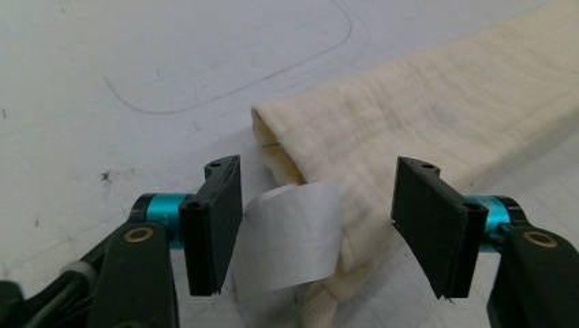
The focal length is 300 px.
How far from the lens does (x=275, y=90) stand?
0.151 metres

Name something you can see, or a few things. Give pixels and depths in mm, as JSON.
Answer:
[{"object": "white label", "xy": [290, 237], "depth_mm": 92}]

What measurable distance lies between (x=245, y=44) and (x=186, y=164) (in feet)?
0.262

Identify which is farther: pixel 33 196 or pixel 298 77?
pixel 298 77

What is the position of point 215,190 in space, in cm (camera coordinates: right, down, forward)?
(-1.8, 0.7, 7.4)

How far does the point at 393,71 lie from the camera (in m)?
0.139

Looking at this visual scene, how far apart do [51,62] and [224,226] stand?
13.8 centimetres

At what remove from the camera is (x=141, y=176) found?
121 mm

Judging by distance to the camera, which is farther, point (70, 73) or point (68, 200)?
point (70, 73)

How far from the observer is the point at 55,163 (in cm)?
12.0

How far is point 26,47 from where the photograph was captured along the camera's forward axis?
14.8cm

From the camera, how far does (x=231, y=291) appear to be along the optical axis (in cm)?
10.5

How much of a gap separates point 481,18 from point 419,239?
201mm

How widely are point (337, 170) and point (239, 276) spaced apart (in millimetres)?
52

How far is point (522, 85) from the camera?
0.143 meters

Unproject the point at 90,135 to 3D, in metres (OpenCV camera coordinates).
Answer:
(-0.086, -0.012, 0.128)

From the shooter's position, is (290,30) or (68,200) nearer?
(68,200)

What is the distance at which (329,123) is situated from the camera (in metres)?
0.119
